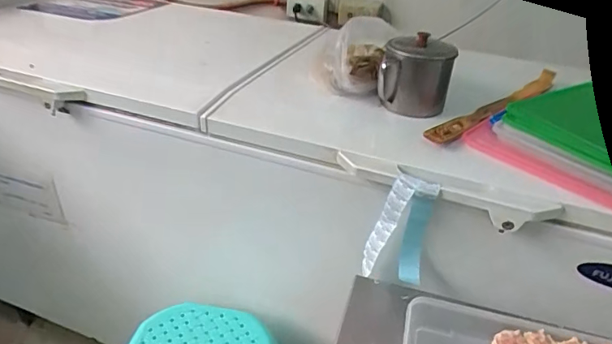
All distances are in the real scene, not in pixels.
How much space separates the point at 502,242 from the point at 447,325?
20.1cm

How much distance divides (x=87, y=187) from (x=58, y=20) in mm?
515

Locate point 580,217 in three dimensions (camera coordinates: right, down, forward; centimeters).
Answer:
(38.1, 6.2, 64.0)

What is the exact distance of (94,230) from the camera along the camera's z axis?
1.107 meters

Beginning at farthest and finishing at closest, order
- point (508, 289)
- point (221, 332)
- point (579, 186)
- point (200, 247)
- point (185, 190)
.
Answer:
point (200, 247) > point (185, 190) > point (221, 332) > point (508, 289) > point (579, 186)

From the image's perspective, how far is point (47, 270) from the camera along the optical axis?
1.224 meters

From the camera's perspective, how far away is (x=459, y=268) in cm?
77.4

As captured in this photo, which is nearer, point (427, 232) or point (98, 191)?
point (427, 232)

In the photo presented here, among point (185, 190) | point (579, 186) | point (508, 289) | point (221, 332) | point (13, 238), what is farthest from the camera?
point (13, 238)

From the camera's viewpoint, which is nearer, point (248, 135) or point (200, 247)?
point (248, 135)

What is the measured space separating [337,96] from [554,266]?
46.3 cm

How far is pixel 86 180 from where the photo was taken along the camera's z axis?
102.3 centimetres

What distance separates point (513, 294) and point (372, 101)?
41.2 cm

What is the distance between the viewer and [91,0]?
1456mm

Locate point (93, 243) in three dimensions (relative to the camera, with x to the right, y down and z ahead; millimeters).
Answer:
(-523, 177, 1137)

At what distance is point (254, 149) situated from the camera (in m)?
0.786

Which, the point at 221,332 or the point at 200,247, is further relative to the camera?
the point at 200,247

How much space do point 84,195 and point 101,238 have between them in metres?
0.126

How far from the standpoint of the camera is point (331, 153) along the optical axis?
0.740 metres

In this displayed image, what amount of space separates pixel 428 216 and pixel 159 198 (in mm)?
583

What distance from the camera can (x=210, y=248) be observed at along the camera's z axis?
1.075 metres

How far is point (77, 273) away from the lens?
3.964 ft

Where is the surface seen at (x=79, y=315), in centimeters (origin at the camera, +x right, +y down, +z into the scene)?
(-63.0, 40.0, 128.6)
